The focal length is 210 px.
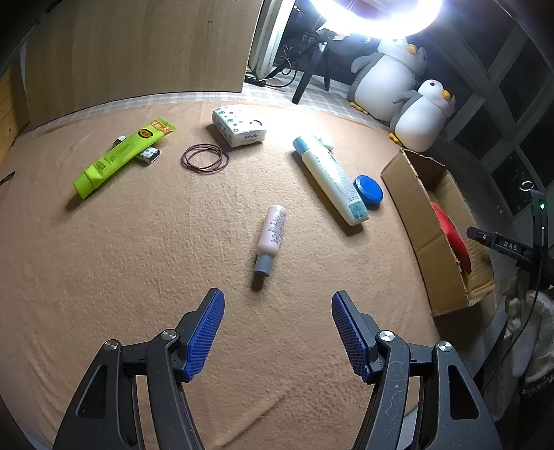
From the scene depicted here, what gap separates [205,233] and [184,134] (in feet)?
0.551

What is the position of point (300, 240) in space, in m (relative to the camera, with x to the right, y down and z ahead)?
(0.024, 0.005, 0.228)

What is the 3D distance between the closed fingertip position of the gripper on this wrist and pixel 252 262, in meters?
0.077

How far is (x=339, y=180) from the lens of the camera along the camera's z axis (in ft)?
0.829

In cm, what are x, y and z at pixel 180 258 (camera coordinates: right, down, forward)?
(-9.1, 2.1, 18.4)

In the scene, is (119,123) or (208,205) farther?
(119,123)

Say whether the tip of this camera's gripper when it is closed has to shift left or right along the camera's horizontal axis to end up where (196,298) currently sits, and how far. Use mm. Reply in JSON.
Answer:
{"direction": "left", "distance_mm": 72}

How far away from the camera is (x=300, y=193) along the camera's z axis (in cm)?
26.0

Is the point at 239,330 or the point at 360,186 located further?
the point at 360,186

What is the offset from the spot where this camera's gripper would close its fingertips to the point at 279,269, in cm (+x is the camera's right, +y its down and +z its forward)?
(0.2, -0.2, 7.6)

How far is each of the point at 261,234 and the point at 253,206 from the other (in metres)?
0.044

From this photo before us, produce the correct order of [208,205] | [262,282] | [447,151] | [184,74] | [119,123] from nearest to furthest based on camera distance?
[262,282] < [208,205] < [119,123] < [184,74] < [447,151]

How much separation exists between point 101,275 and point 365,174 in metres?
0.386

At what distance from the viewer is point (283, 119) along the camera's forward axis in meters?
0.336

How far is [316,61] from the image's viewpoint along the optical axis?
33.2 cm

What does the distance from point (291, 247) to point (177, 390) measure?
0.184 meters

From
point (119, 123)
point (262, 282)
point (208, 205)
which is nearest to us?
point (262, 282)

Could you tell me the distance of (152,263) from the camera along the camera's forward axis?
6.84 inches

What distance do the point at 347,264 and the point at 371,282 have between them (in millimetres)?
38

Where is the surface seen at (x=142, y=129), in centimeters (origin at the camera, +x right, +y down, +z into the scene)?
(-18.6, -14.6, 22.0)

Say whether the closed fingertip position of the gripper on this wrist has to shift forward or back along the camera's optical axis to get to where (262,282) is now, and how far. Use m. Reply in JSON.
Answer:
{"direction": "forward", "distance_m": 0.066}

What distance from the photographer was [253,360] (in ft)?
0.524

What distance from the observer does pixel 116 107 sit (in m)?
0.263

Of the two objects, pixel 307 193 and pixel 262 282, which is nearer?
pixel 262 282

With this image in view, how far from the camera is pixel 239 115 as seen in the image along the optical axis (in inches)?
10.40

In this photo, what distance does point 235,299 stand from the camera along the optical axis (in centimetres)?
18.2

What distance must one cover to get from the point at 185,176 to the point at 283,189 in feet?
0.396
